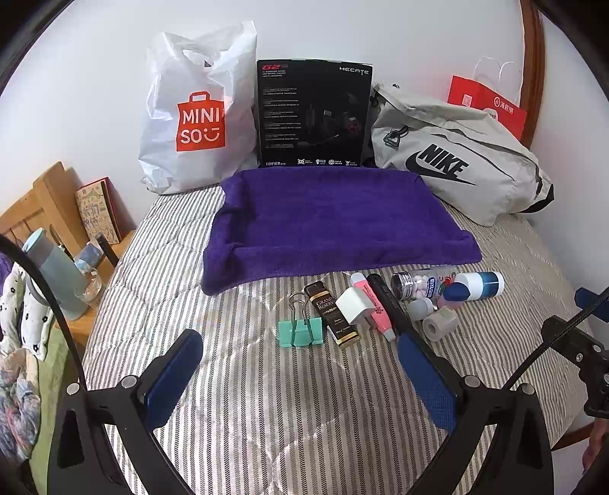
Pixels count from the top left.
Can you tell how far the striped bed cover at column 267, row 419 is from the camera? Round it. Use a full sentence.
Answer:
The camera is separated from the striped bed cover at column 267, row 419 by 0.17 m.
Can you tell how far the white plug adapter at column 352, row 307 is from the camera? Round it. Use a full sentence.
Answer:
The camera is separated from the white plug adapter at column 352, row 307 by 0.22 m.
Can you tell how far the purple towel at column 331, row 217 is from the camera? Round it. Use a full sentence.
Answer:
The camera is separated from the purple towel at column 331, row 217 by 0.34 m.
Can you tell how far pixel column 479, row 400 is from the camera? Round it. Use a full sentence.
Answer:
The camera is separated from pixel column 479, row 400 by 0.05 m.
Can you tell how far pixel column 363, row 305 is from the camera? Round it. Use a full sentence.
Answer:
The camera is separated from pixel column 363, row 305 by 0.22 m.
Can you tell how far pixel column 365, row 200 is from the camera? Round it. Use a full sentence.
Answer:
The camera is separated from pixel column 365, row 200 by 0.38 m.
